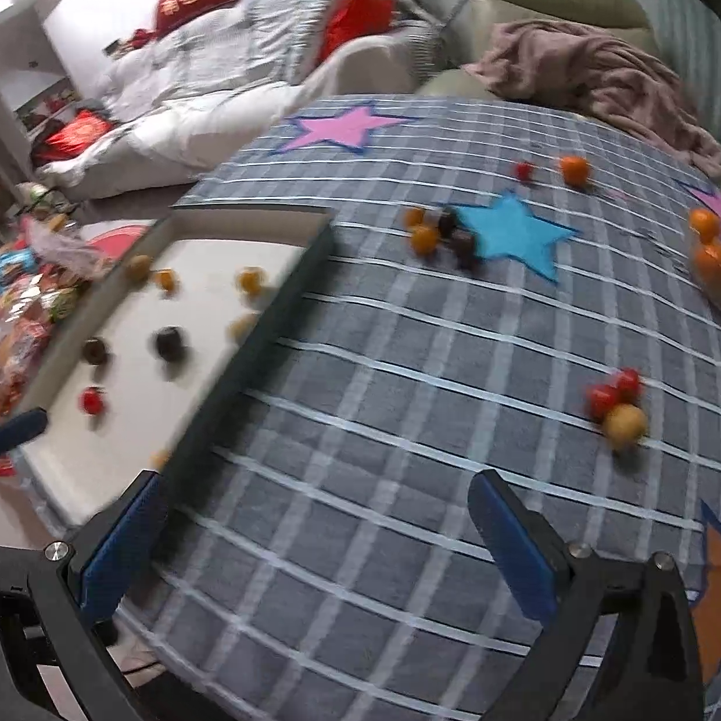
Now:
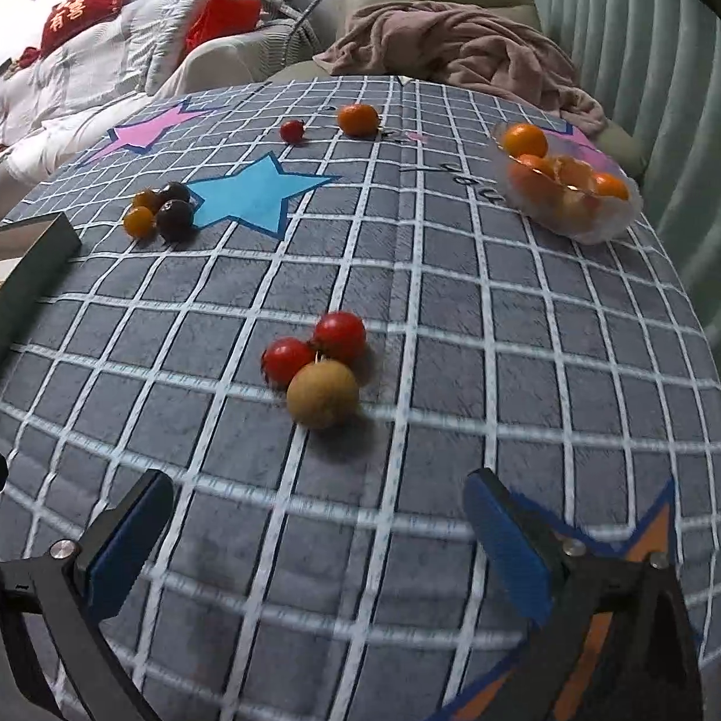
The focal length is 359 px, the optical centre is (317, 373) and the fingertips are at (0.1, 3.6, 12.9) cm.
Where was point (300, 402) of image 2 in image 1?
[623, 434]
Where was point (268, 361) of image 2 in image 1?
[594, 399]
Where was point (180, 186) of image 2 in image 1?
[457, 211]
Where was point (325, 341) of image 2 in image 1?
[624, 390]
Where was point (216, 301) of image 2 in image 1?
[529, 338]
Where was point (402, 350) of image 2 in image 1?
[657, 400]
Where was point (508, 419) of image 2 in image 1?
[704, 452]
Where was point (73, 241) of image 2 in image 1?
[330, 238]
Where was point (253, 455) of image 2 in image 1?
[578, 469]
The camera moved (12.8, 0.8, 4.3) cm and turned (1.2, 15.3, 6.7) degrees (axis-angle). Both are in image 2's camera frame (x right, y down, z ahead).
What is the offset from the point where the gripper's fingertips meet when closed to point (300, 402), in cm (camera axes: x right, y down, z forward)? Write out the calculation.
Match in image 1: (623, 434)
Lens distortion: too large to triangulate
Depth ~ 12.7 cm
Right of the camera = (x - centre x) * depth / focal length = (300 - 317) * 12.7 / 359 = -0.6 cm
Down from the camera = (y - centre y) * depth / focal length = (402 - 373) * 12.7 / 359 = 1.0 cm
From the fingertips = (right, down, depth) - fingertips = (-0.6, 1.0, 12.7) - (0.1, 3.6, 12.9) = (-0.7, -2.6, -0.2) cm
If I closed now, would that point be between the fingertips? no
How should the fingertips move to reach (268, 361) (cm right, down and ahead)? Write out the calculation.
Match in image 1: (594, 399)
Lens distortion: too large to triangulate
Depth ~ 14.4 cm
Right of the camera = (x - centre x) * depth / focal length = (268 - 317) * 14.4 / 359 = -2.0 cm
Down from the camera = (y - centre y) * depth / focal length = (361 - 373) * 14.4 / 359 = -0.5 cm
From the fingertips = (right, down, depth) - fingertips = (-2.0, -0.5, 14.4) - (0.1, 3.6, 12.9) = (-2.1, -4.1, 1.5) cm
If I closed now, would that point be between the fingertips? no
